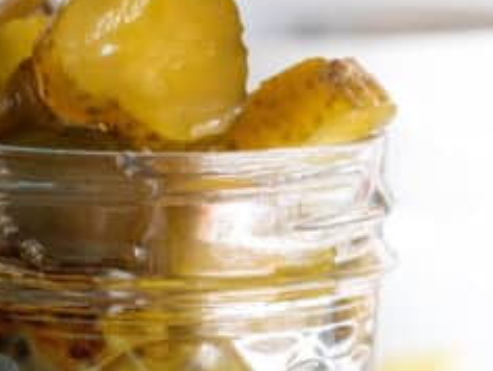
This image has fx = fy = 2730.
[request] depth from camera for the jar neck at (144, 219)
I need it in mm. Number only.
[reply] 374
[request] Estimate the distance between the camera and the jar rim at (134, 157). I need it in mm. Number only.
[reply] 371
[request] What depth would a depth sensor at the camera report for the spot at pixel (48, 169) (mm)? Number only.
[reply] 374
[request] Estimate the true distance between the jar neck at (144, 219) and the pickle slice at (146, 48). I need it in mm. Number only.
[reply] 24
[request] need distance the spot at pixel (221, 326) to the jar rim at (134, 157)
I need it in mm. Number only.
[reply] 28
